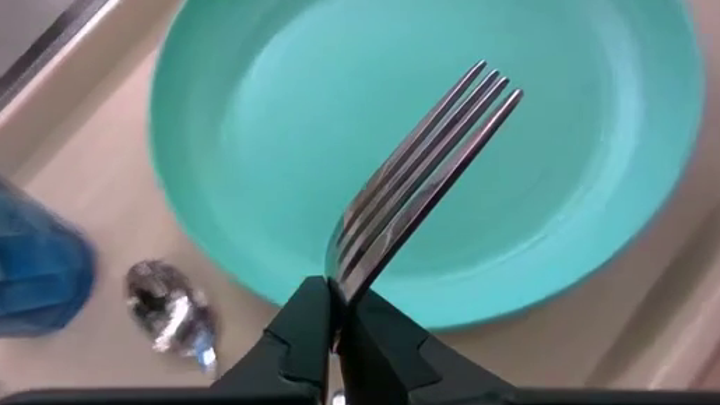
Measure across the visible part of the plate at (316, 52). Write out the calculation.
Actual span ≈ 24.7 cm
Edges: (151, 147), (692, 147)
Span in pixels = 692 - 151 = 541 px
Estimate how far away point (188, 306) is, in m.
0.24
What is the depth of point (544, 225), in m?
0.20
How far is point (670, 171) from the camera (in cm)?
18.7
